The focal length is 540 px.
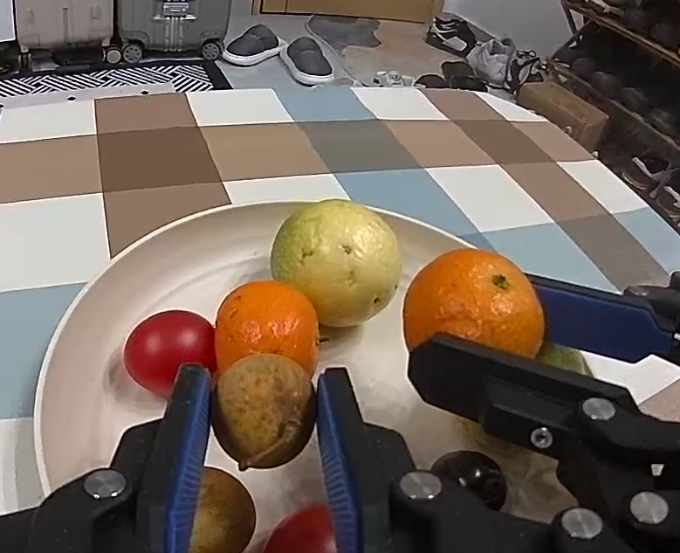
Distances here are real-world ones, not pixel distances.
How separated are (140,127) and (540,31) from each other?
2.692m

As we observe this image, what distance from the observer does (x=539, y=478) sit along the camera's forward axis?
175 mm

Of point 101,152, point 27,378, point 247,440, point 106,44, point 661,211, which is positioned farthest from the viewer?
point 106,44

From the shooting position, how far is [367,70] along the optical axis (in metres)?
2.168

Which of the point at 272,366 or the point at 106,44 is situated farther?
the point at 106,44

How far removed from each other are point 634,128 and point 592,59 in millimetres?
357

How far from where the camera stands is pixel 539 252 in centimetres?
32.0

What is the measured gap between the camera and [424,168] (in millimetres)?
368

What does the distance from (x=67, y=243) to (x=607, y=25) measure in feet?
5.936

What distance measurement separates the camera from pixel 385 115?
0.416m

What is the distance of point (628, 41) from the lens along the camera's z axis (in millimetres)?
1584

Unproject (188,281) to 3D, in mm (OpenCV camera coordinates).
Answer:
(-66, 3, 230)

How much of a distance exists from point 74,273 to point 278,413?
17.7 centimetres

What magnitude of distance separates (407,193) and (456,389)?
0.787 ft

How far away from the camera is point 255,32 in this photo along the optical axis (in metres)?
1.982

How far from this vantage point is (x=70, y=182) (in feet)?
0.928

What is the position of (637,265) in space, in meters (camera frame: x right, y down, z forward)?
(0.210, -0.005, 0.336)

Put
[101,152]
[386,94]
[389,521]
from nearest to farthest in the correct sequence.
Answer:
[389,521], [101,152], [386,94]

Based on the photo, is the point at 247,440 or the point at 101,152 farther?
the point at 101,152

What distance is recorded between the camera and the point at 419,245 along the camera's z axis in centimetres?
24.3

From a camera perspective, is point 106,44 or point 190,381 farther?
point 106,44

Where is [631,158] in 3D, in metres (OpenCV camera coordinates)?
(0.949, -0.355, 1.517)

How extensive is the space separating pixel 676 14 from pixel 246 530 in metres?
1.807
